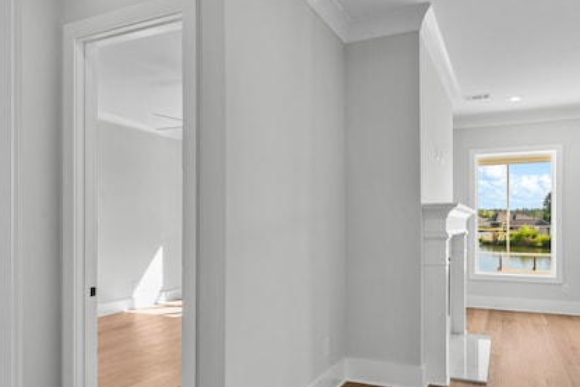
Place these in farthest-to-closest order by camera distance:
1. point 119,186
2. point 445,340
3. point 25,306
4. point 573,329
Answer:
1. point 119,186
2. point 573,329
3. point 445,340
4. point 25,306

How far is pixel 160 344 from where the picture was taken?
14.1ft

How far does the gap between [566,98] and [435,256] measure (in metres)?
3.41

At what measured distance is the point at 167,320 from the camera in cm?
549

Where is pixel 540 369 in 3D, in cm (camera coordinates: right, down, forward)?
(207, 146, 300)

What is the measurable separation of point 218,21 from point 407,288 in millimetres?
2114

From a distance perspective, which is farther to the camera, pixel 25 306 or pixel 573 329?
pixel 573 329

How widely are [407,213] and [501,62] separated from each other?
6.69ft

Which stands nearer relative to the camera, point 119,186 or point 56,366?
point 56,366

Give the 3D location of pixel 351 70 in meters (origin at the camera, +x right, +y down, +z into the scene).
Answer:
(0.51, -0.96, 3.26)

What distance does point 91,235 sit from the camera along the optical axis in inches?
94.5

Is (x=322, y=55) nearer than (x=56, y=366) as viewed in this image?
No

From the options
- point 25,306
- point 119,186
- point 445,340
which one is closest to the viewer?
point 25,306

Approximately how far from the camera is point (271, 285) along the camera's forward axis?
2.20 metres

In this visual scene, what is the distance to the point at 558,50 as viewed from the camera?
11.5ft

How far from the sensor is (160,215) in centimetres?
711

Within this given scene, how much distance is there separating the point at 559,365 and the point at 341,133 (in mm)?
2700

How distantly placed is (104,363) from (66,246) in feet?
5.98

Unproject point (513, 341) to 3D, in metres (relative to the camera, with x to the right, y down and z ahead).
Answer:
(2.30, 1.52, 3.79)

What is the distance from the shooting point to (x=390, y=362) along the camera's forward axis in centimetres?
288

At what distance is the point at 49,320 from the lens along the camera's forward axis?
2.33 meters

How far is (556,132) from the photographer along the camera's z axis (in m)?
5.14

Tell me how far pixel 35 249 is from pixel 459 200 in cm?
500
